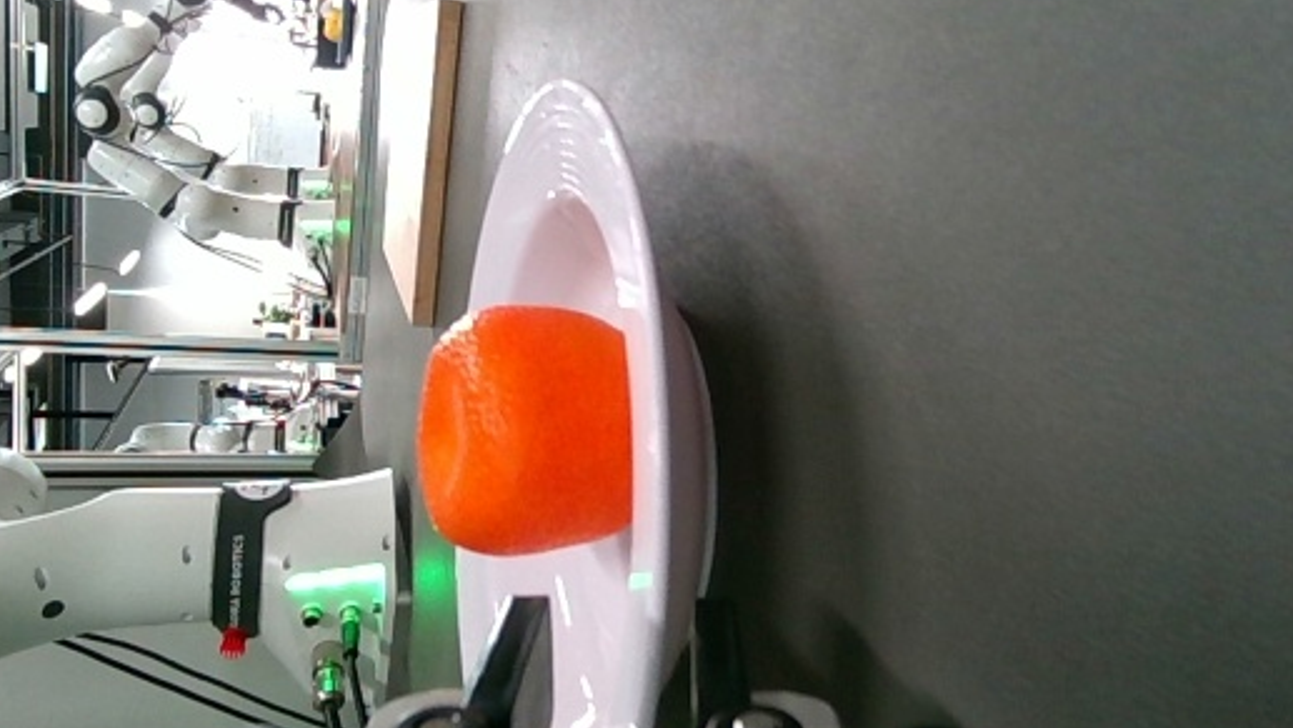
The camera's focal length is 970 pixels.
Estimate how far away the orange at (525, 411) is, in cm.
23.8
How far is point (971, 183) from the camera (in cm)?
15.3
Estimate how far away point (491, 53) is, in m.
0.555
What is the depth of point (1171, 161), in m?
0.119
